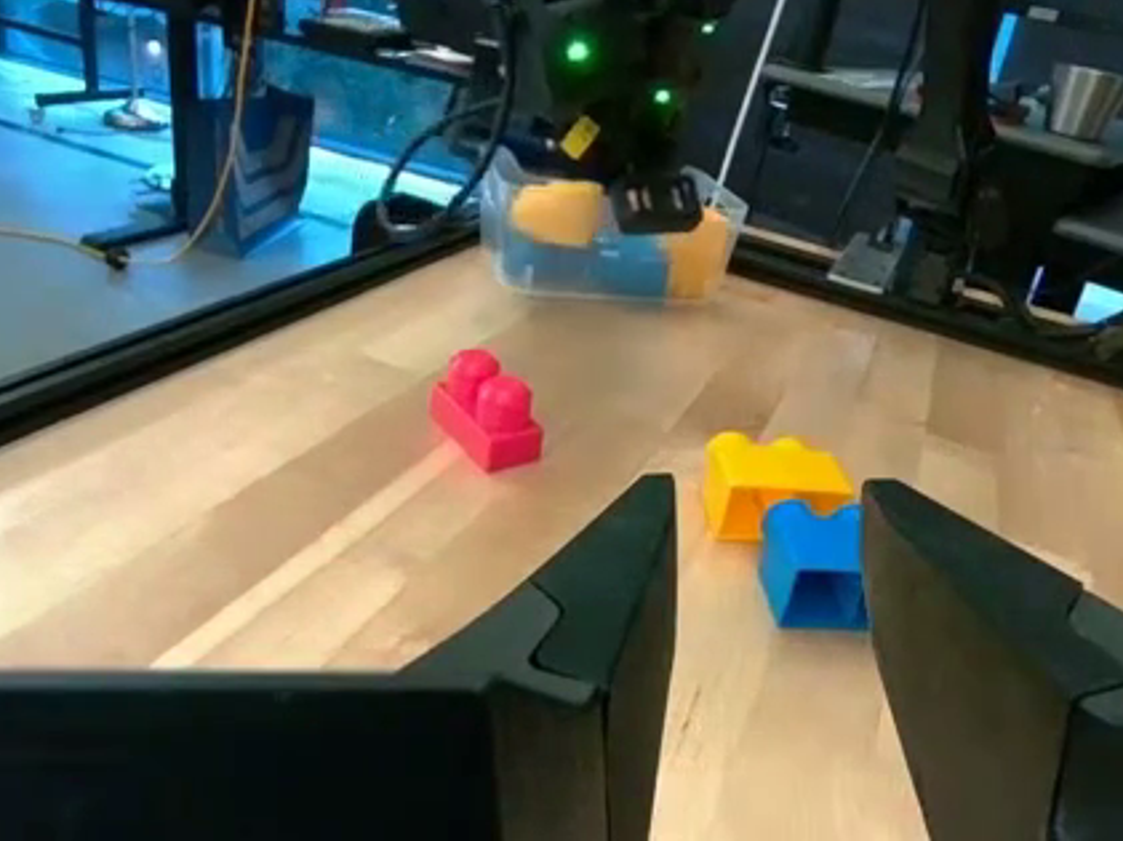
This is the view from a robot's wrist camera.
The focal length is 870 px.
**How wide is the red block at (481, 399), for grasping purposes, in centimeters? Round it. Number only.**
6

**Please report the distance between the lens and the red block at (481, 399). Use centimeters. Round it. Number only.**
43

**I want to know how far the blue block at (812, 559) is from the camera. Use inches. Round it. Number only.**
14

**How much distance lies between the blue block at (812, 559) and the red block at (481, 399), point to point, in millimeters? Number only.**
179

